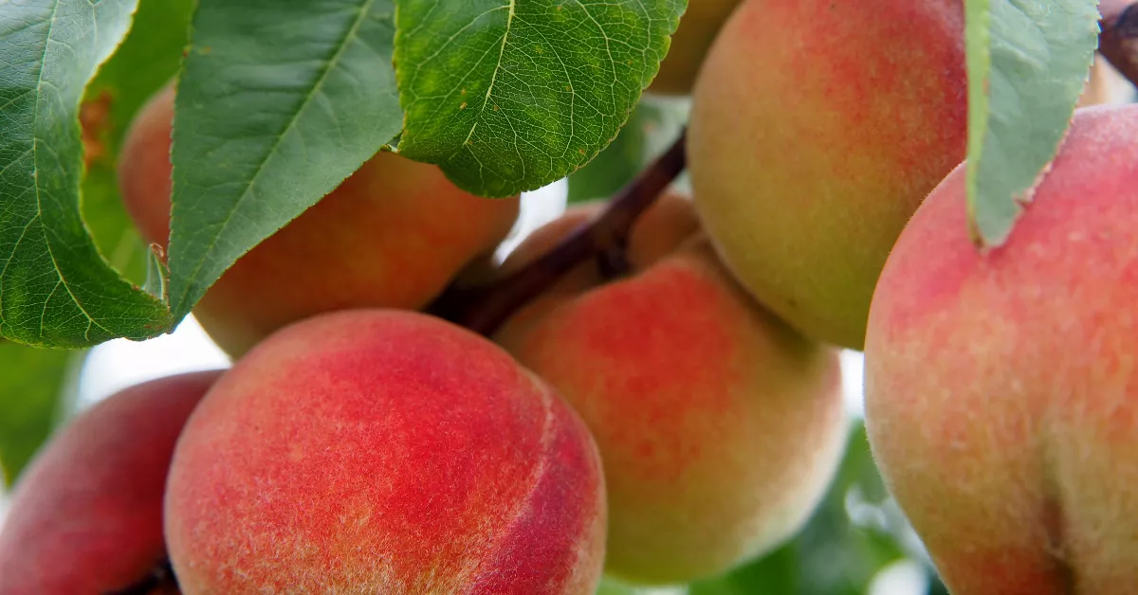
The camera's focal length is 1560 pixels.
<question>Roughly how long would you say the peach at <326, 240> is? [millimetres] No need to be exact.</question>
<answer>58 millimeters</answer>
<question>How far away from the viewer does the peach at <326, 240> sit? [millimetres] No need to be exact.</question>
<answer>245 millimeters</answer>
